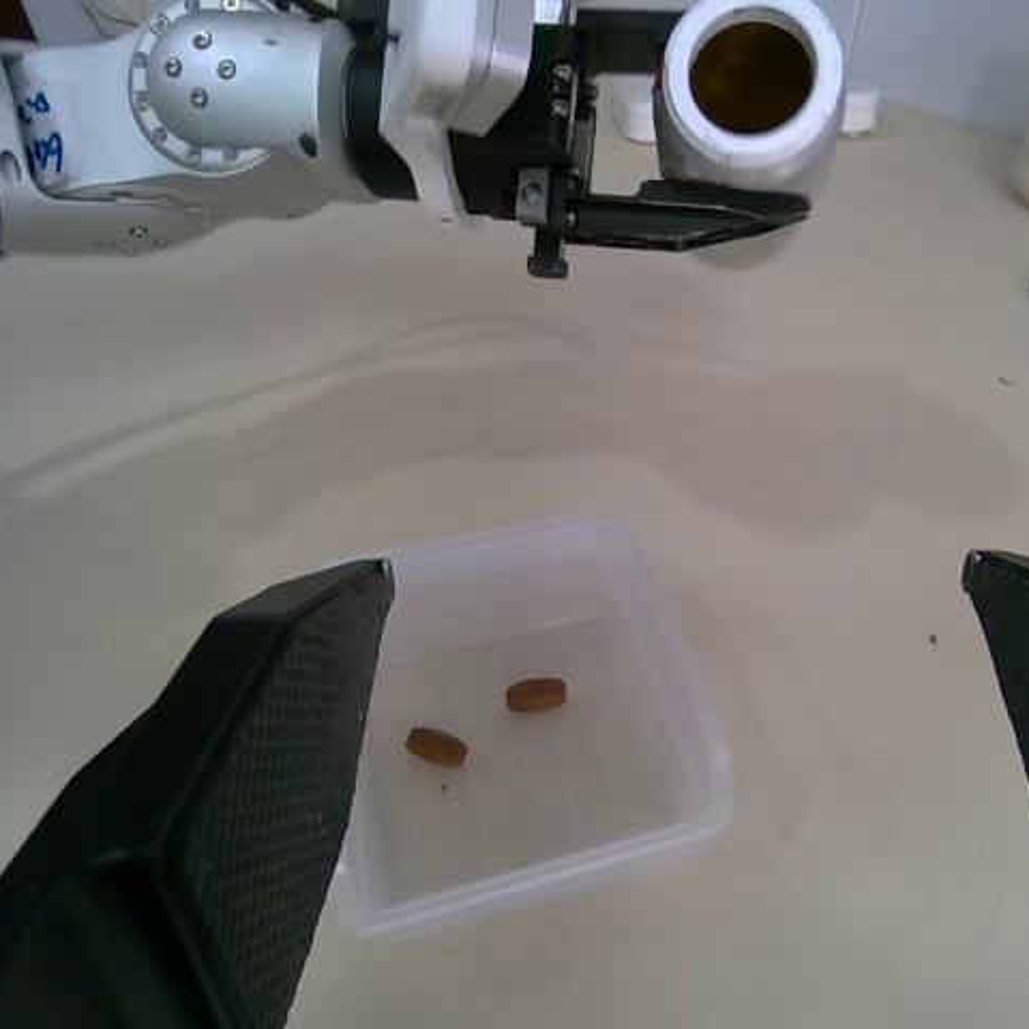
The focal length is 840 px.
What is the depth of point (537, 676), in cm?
26.8
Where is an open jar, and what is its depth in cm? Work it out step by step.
Location: (749, 84)
Edges: (654, 97), (843, 97)
Size in the image = 843 − 654 = 189 px
True size ≈ 4.7 cm
Distance = focal length × true size / size in the image = 840 × 4.7 / 189 = 20.9 cm
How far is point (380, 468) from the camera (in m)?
0.340
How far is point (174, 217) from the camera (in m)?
0.268
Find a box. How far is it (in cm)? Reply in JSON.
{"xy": [524, 719], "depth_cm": 25.7}
